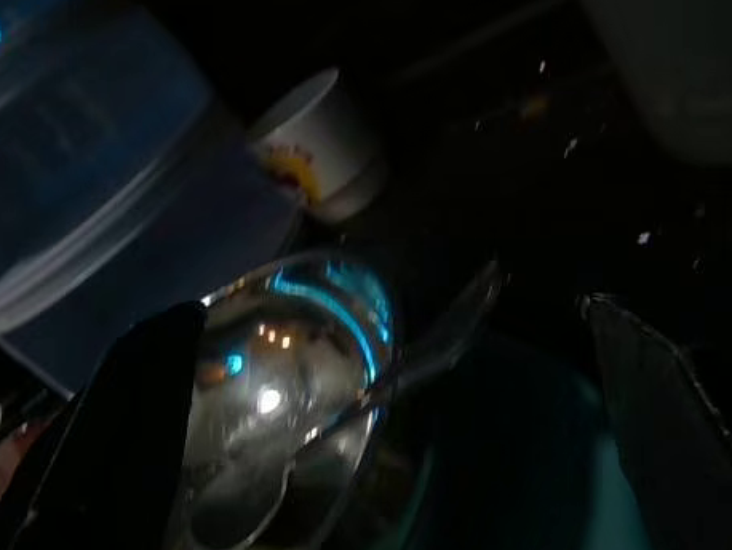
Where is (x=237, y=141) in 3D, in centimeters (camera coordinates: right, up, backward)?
(-9.4, 9.7, -45.9)

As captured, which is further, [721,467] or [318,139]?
[318,139]

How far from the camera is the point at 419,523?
0.160 meters

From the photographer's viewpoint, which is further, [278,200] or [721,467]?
[278,200]

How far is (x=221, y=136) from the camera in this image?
0.449m

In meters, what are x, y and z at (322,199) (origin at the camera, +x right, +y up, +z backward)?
(-0.033, 0.055, -0.461)

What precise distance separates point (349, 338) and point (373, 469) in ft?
0.206

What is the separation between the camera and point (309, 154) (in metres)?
0.446

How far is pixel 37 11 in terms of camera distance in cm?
37.9

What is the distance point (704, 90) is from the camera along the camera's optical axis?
0.231 meters

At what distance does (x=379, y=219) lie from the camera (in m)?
0.422

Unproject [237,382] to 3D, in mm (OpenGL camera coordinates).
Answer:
(-49, -40, -243)

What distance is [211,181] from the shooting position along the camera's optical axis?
441 mm

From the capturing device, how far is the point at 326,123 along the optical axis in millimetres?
440

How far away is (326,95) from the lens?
43.5 centimetres

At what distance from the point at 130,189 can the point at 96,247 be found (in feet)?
0.138

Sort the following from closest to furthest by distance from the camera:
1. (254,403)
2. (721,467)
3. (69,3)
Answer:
(721,467), (254,403), (69,3)

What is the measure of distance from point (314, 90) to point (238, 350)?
0.251m

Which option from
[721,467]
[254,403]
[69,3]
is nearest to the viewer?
[721,467]

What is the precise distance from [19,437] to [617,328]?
15.88 inches

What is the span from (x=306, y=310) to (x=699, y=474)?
16.1cm

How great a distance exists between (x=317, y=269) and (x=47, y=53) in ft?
0.899
